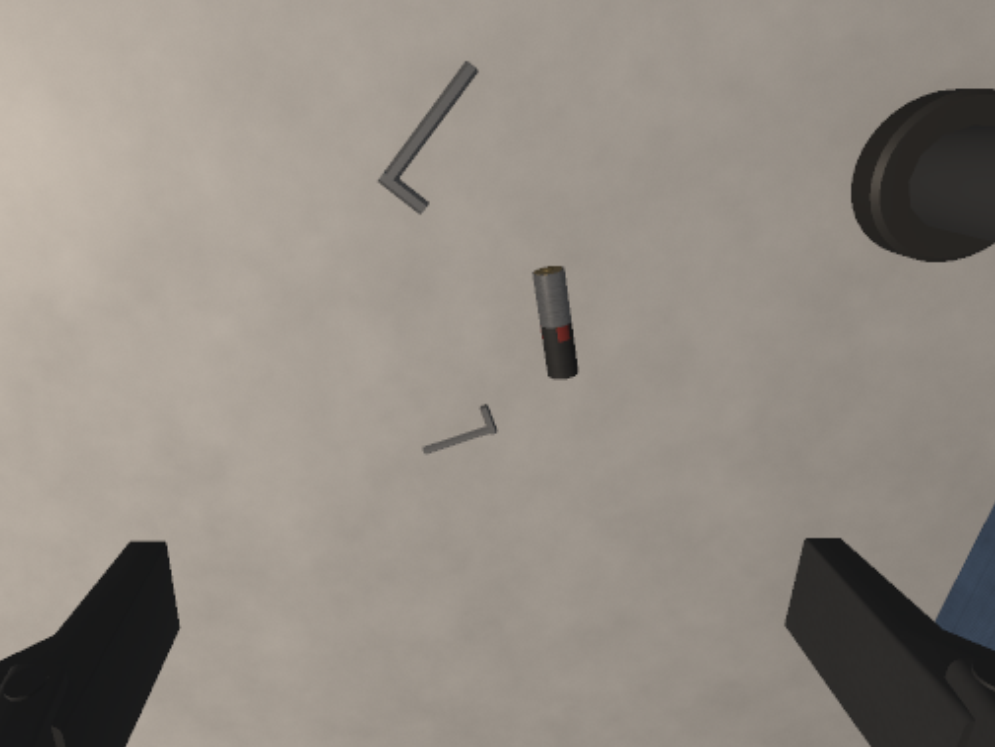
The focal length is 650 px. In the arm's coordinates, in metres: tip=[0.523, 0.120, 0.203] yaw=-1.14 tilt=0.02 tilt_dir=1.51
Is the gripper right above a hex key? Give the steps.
Hex key: at (422, 136)
Going straight down, the gripper lands at: (447, 249)
Offset right in the image ≈ -0.014 m
Offset up in the image ≈ 0.064 m
Image right, in the arm's axes = (cos(yaw), sin(yaw)) = (cos(-1.14), sin(-1.14)) = (0.418, -0.909)
Image up, in the arm's axes = (-sin(yaw), cos(yaw)) = (0.909, 0.418)
Move = offset right × image right + offset up × image up = -0.014 × (0.418, -0.909) + 0.064 × (0.909, 0.418) = (0.052, 0.039) m
New position = tip + move = (0.523, 0.120) + (0.052, 0.039) = (0.575, 0.159) m
Length of the move = √(0.052² + 0.039²) = 0.065 m
Lined up (within 0.02 m)? 0.065 ≥ 0.02, so no
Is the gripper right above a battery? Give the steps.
Battery: at (556, 322)
Going straight down, the gripper lands at: (447, 249)
Offset right in the image ≈ 0.063 m
Offset up in the image ≈ -0.038 m
Image right, in the arm's axes = (cos(yaw), sin(yaw)) = (cos(-1.14), sin(-1.14)) = (0.418, -0.909)
Image up, in the arm's axes = (-sin(yaw), cos(yaw)) = (0.909, 0.418)
Move = offset right × image right + offset up × image up = 0.063 × (0.418, -0.909) + (-0.038) × (0.909, 0.418) = (-0.008, -0.073) m
New position = tip + move = (0.523, 0.120) + (-0.008, -0.073) = (0.515, 0.047) m
Length of the move = √((-0.008)² + (-0.073)²) = 0.073 m
Lined up (within 0.02 m)? 0.073 ≥ 0.02, so no
